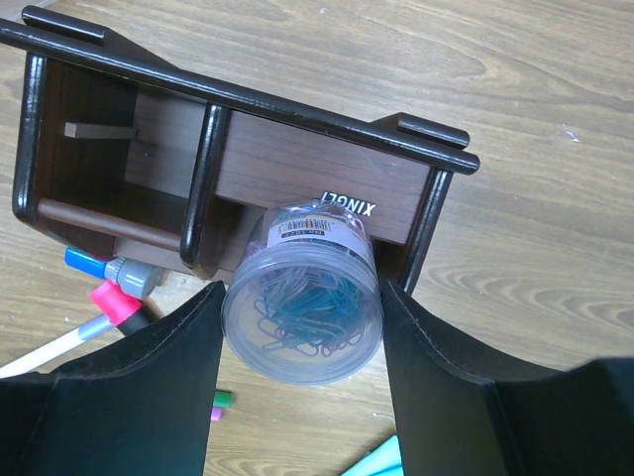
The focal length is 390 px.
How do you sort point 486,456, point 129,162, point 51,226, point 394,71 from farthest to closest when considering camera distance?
point 394,71, point 129,162, point 51,226, point 486,456

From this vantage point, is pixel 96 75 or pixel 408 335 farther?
pixel 96 75

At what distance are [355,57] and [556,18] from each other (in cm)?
15.3

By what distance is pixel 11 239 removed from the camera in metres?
0.307

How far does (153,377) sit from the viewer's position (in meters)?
0.082

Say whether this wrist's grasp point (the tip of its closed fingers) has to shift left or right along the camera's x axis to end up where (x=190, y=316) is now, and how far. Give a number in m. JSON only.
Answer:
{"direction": "left", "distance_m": 0.030}

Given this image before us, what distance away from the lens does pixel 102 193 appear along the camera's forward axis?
0.213 metres

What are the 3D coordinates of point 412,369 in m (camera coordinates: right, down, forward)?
(0.024, 0.033, 0.099)

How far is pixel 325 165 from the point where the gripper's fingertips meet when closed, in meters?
0.060

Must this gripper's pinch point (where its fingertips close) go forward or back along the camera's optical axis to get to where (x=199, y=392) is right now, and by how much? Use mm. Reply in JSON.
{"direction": "back", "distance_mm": 37}

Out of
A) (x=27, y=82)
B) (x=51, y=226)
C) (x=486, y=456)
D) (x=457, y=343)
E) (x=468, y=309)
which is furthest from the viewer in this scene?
(x=468, y=309)

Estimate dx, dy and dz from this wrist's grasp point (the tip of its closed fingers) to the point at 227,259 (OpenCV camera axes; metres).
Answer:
(-0.047, -0.009, 0.076)

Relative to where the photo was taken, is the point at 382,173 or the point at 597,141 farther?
the point at 597,141

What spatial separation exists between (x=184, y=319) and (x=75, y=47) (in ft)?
0.402

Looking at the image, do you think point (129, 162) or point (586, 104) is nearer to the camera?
point (129, 162)

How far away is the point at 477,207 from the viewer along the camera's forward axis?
31.2 centimetres

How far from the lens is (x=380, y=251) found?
0.213m

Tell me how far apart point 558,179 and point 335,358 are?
0.869ft

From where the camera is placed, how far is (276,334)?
0.470 ft

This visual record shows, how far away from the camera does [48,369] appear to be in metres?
0.328

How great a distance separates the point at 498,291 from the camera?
32.6cm

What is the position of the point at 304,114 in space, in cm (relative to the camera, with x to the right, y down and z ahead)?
(-0.6, -5.1, 15.8)

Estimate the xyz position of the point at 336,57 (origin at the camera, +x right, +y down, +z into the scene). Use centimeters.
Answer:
(1.2, -13.6, 28.8)

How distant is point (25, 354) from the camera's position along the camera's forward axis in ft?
1.066

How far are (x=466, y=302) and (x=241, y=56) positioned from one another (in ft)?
0.871

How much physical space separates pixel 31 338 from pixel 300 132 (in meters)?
0.308

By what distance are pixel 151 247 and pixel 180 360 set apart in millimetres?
186
